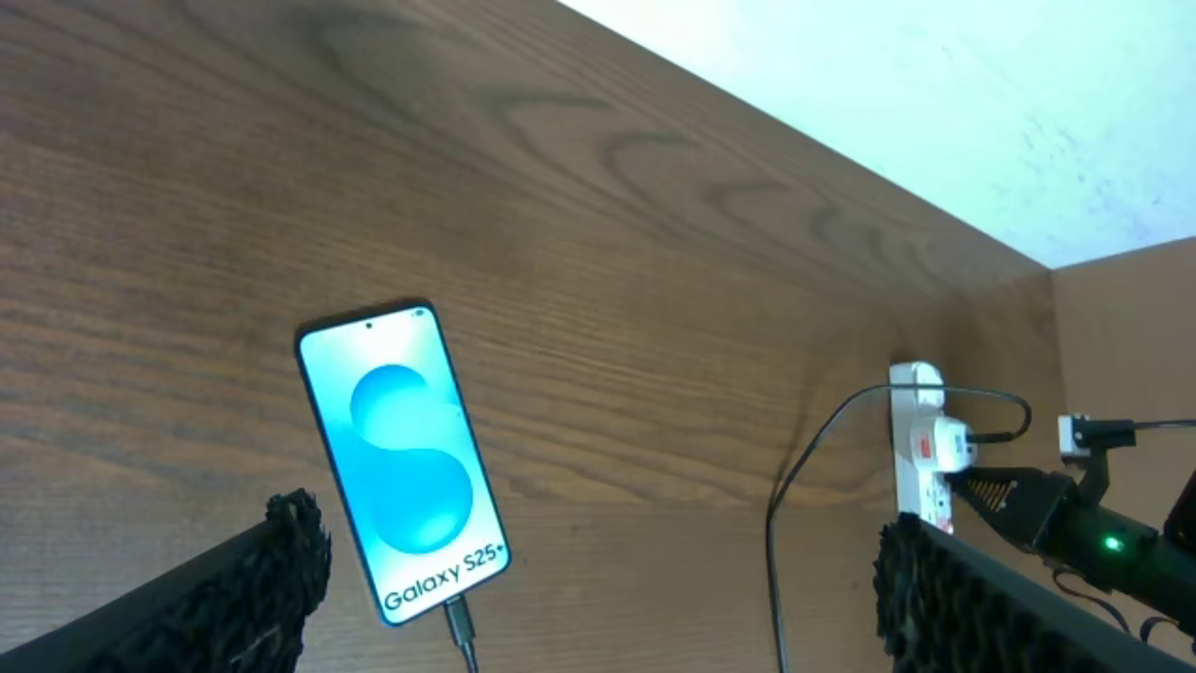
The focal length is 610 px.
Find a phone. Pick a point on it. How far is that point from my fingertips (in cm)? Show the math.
Where the fingertips would meet: at (596, 552), depth ~ 9.5 cm
Phone: at (370, 352), depth ~ 31.8 cm
Forward = object depth - fingertip depth = 31.8 - 9.5 = 22.3 cm
Right of the fingertips ~ -12.1 cm
Down from the fingertips ~ -2.6 cm
Total distance = sqrt(forward**2 + right**2 + down**2) = sqrt(22.3**2 + (-12.1)**2 + (-2.6)**2) = 25.5 cm
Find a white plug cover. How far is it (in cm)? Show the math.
Pixel: (944, 455)
Edge pixels: (912, 444), (972, 444)
Apparent size = 972 - 912 = 60 px
True size ~ 5.4 cm
Distance = focal length * true size / apparent size = 610 * 5.4 / 60 = 54.9 cm
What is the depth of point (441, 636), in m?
0.32
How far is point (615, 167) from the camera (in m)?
0.44
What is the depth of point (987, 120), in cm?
55.0
